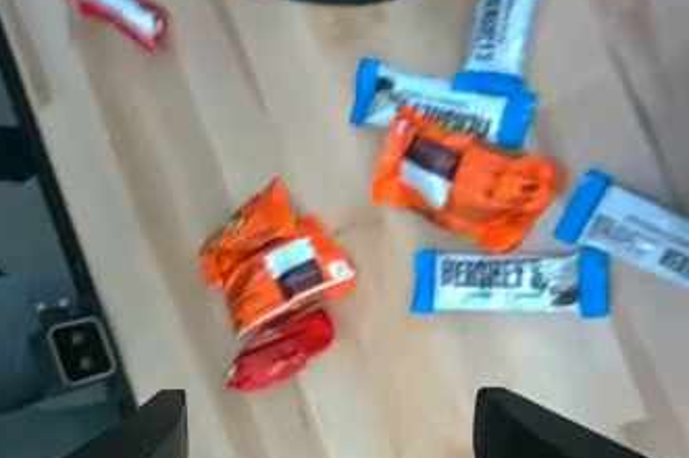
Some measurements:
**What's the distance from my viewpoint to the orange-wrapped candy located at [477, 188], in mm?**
The orange-wrapped candy located at [477, 188] sits about 328 millimetres away.

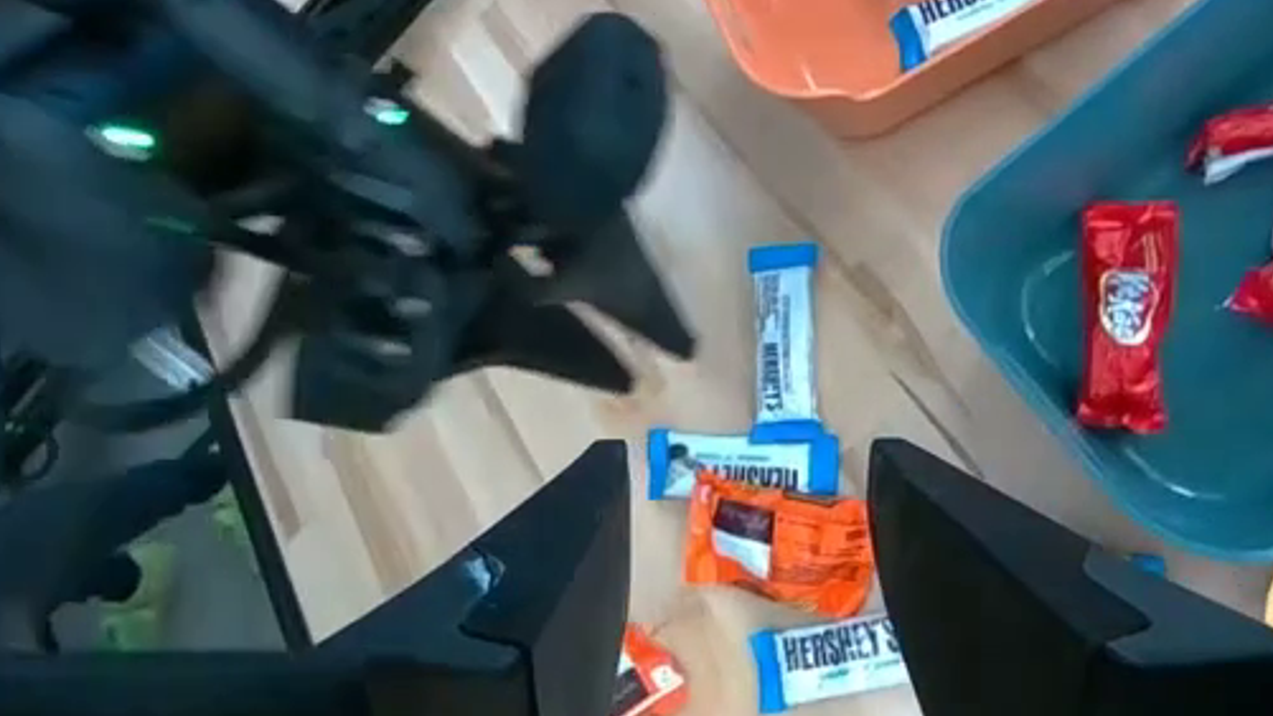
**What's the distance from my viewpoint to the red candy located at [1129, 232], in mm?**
The red candy located at [1129, 232] sits about 314 millimetres away.

